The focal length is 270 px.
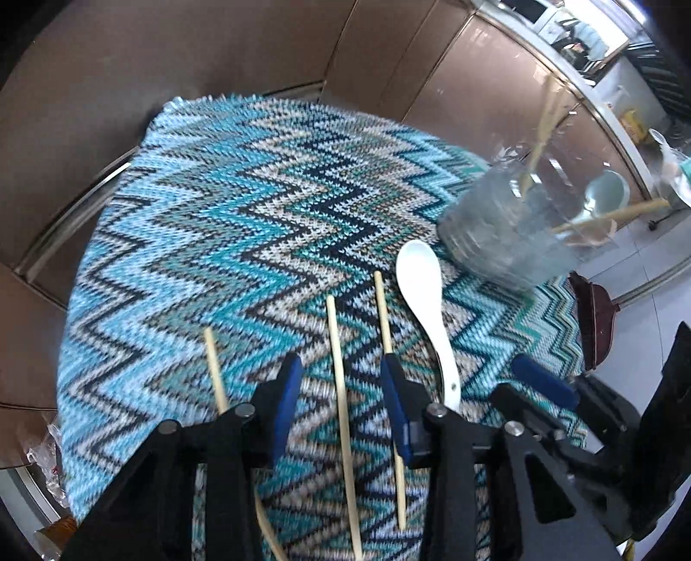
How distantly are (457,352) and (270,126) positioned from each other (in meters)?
0.271

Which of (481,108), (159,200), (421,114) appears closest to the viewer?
(159,200)

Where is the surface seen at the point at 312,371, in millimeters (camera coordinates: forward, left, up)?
(157, 18, -50)

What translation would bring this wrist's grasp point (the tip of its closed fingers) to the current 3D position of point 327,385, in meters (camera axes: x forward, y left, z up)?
(0.026, 0.009, -0.024)

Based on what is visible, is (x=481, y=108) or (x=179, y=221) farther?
(x=481, y=108)

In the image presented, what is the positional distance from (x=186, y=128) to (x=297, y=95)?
26.3cm

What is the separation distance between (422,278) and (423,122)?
0.955 meters

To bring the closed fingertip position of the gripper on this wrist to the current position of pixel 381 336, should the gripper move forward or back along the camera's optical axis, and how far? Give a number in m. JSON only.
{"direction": "forward", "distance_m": 0.048}

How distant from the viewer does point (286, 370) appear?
107mm

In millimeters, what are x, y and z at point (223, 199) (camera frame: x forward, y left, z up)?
(179, 90, 69)

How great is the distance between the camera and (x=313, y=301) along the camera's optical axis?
17.4 centimetres

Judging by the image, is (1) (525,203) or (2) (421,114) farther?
(2) (421,114)

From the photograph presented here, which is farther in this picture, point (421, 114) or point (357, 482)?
point (421, 114)

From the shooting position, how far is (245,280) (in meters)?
0.164

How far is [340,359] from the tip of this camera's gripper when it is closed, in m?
0.033

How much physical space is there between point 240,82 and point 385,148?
22.4 centimetres

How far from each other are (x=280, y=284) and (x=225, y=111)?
0.680ft

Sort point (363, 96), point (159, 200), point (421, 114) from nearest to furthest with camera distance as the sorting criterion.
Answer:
point (159, 200) < point (363, 96) < point (421, 114)

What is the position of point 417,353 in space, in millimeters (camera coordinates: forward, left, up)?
(183, -55, -46)

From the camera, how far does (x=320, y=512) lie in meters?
0.123

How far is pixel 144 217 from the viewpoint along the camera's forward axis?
15.3 cm

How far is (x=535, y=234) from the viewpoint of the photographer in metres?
0.158

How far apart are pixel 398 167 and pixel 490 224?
12.1cm

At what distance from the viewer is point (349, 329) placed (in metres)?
0.174

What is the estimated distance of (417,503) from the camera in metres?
0.139

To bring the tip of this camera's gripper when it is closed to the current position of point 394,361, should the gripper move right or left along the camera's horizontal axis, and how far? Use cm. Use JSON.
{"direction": "right", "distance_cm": 2.4}

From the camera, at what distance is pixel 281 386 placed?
0.315ft
